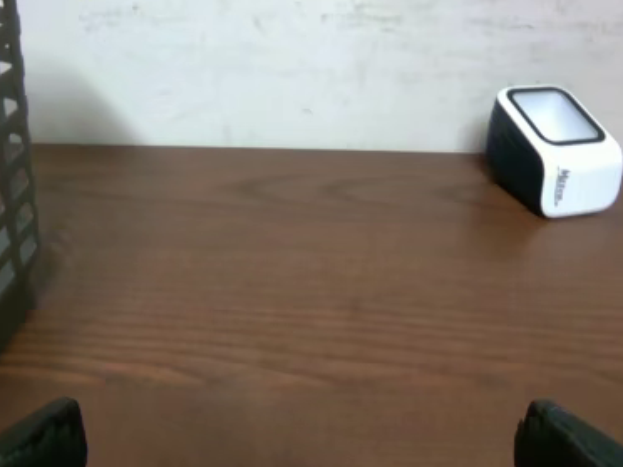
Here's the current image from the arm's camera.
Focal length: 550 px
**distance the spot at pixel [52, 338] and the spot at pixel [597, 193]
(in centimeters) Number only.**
46.2

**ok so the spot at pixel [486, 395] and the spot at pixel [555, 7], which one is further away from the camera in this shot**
spot at pixel [555, 7]

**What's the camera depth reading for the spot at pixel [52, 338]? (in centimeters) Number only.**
34.2

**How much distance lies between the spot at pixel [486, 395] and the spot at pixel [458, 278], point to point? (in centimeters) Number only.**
11.6

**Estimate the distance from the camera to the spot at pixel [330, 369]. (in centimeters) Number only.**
33.0

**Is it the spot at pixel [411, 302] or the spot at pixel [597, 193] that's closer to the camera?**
spot at pixel [411, 302]

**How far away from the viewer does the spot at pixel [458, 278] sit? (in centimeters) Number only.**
41.7

